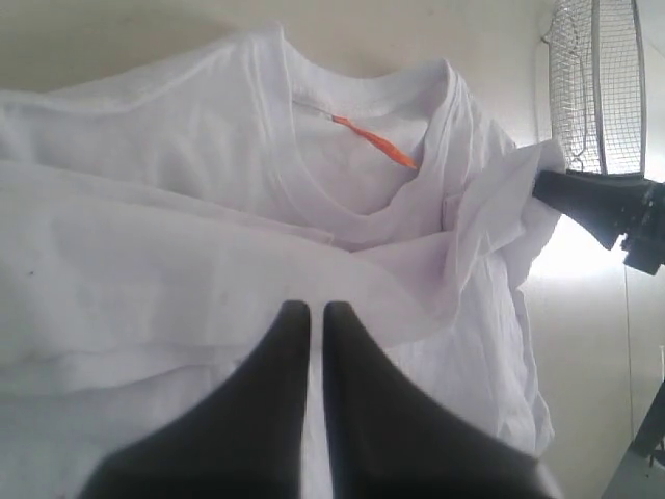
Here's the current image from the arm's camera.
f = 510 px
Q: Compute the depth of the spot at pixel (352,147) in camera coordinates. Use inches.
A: It's about 11.6 in away.
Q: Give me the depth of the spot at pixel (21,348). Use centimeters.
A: 15.8 cm or so.
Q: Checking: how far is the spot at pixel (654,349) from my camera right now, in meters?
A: It's 0.939 m away.
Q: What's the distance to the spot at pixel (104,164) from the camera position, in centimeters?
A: Its depth is about 17.8 cm.
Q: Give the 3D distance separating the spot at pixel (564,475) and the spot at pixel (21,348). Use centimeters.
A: My estimate is 59.4 cm.
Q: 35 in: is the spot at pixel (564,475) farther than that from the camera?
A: no
